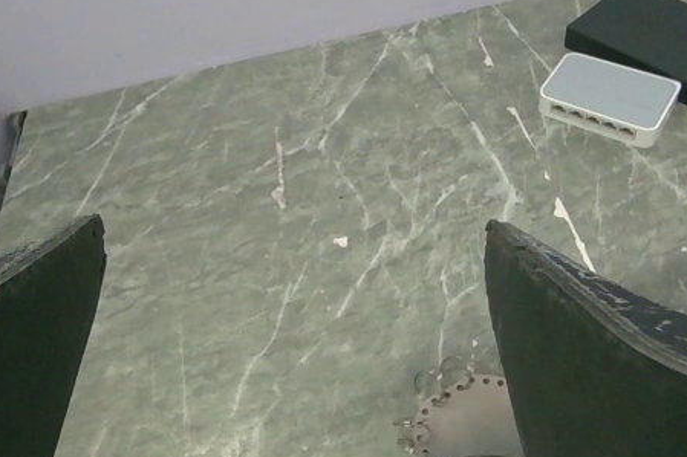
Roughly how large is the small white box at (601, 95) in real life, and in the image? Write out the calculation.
Physical size: about 10.3 cm
Endpoints: (549, 77), (666, 117)
Size in pixels = sqrt((666 - 549)^2 + (117 - 77)^2) = 124 px
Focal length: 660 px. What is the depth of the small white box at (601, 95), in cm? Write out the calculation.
Distance from the camera = focal length * physical size / size in pixels = 660 * 10.3 / 124 = 54.8 cm
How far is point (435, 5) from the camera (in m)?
0.727
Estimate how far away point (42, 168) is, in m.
0.674
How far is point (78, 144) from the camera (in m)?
0.691
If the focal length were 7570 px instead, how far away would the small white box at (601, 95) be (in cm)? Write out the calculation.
Distance from the camera = focal length * physical size / size in pixels = 7570 * 10.3 / 124 = 628.8 cm
